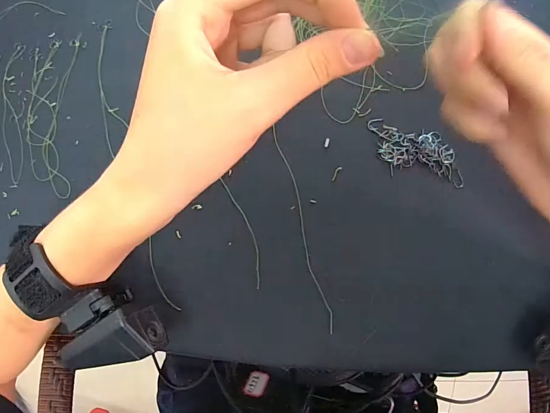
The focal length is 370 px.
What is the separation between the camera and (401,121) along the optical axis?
239 millimetres

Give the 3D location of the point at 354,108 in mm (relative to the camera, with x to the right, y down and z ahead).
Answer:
(54, -67, 243)

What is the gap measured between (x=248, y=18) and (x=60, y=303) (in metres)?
0.157

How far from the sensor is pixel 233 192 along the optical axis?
0.764 feet

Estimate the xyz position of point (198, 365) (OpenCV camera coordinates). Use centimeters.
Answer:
(-9.2, 18.9, 41.4)

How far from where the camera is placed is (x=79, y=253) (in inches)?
5.79

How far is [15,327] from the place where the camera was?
16.3 centimetres

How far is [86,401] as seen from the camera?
92.4 centimetres

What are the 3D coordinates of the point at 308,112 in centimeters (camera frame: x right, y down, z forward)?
(2.2, -6.3, 24.3)

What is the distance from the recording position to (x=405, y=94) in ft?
0.801

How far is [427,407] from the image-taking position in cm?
46.1

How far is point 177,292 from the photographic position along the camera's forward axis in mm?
221

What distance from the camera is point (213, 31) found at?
12.6cm
